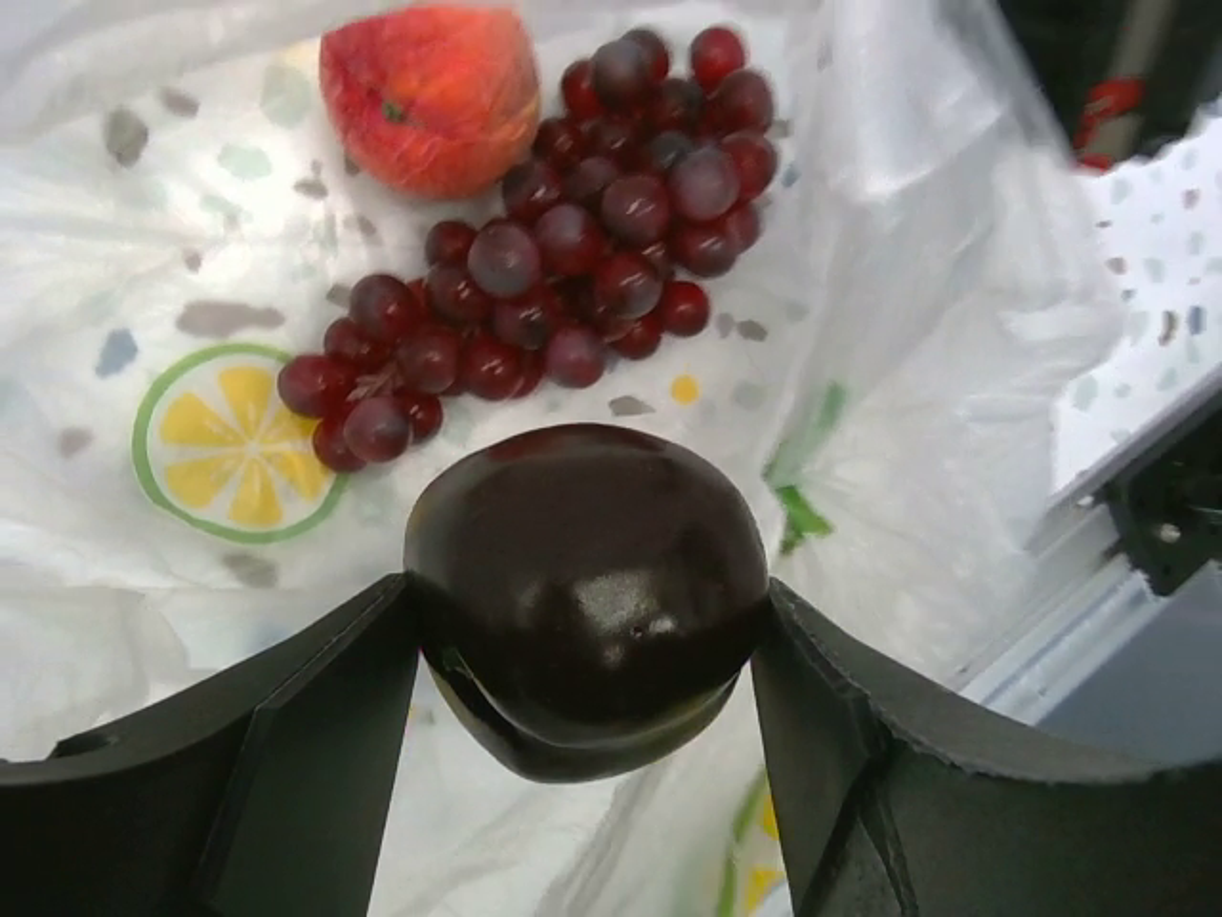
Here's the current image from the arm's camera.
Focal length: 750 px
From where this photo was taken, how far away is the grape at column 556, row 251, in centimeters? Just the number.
23.0
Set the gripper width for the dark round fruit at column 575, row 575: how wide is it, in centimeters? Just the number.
6.1
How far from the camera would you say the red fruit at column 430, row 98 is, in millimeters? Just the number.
205
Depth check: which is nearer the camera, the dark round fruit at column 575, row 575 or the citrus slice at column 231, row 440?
dark round fruit
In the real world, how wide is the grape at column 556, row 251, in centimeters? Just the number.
1.9
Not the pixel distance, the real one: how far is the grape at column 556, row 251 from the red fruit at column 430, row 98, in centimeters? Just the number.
5.5
